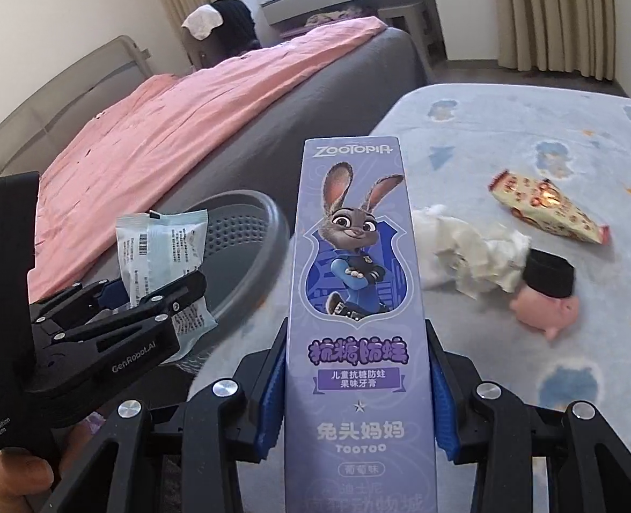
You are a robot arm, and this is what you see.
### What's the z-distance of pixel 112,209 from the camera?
49.9cm.

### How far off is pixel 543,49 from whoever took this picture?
119.0cm.

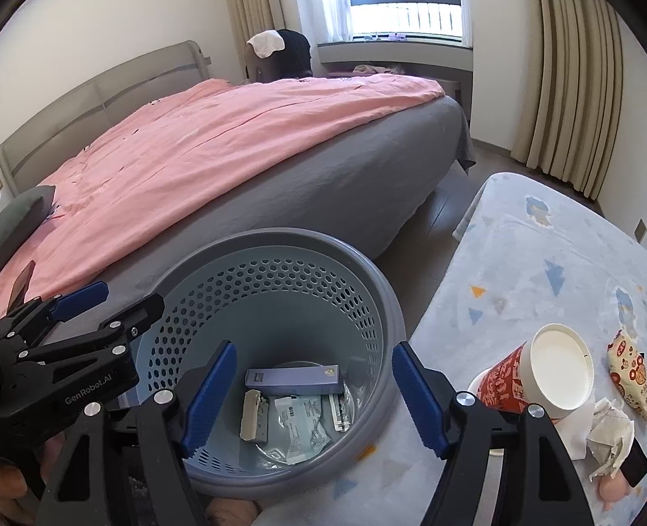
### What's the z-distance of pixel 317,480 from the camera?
12.0cm.

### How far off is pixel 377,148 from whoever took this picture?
48.9cm.

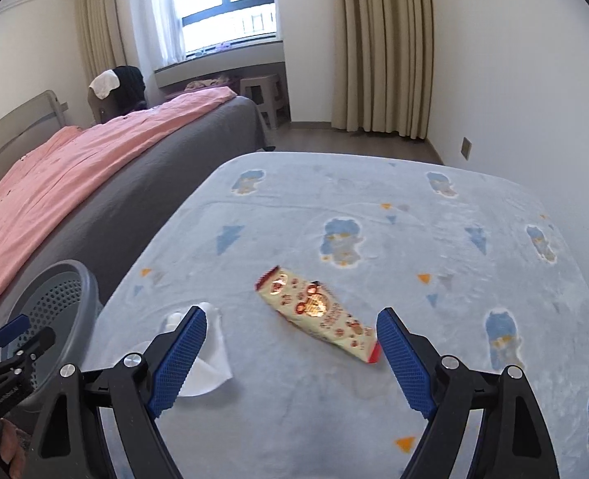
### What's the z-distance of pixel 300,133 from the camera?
180.2cm.

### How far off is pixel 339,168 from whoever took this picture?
44.0cm.

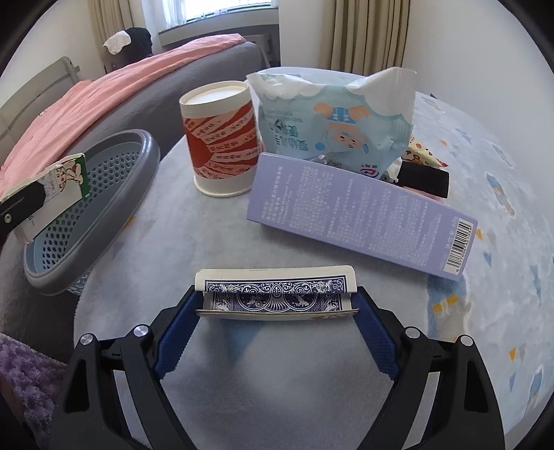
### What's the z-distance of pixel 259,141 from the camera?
16.4cm.

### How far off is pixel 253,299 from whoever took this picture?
10.6cm.

